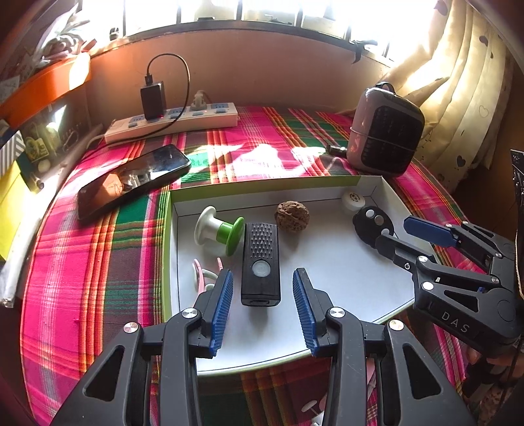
I'd like to know the width of the black remote @ (261,266). Use a full sentence. Answer: The true width of the black remote @ (261,266) is 0.026 m.
